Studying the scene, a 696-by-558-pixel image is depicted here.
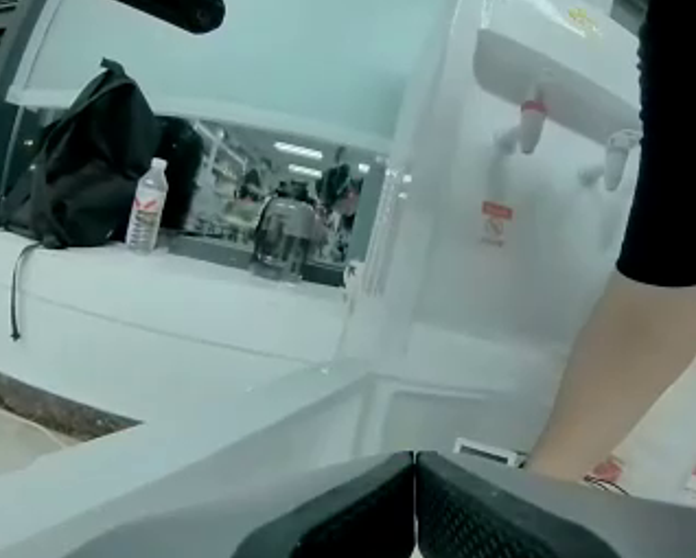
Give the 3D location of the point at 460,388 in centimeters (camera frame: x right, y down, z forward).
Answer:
(12.8, 12.8, 35.2)

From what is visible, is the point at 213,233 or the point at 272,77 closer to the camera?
the point at 272,77

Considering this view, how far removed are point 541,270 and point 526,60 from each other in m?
0.236

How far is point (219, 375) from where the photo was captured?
63.2cm

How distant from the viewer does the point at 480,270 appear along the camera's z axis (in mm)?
335

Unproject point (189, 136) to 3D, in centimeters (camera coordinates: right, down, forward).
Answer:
(-50.4, -44.1, 97.8)

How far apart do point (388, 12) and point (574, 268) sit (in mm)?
1040

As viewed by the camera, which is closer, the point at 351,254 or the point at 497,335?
the point at 497,335

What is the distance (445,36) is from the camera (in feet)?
0.978

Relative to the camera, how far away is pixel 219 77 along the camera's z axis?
3.035 ft

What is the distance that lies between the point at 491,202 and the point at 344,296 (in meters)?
0.494

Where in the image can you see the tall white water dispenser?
(554,66)

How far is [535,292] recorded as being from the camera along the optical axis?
341 millimetres

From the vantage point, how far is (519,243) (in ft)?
1.088

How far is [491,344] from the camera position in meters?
0.348

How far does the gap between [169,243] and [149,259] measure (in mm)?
176

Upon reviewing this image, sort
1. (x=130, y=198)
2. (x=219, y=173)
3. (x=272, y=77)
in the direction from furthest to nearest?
(x=219, y=173) > (x=272, y=77) > (x=130, y=198)

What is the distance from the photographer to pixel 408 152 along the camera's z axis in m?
0.345
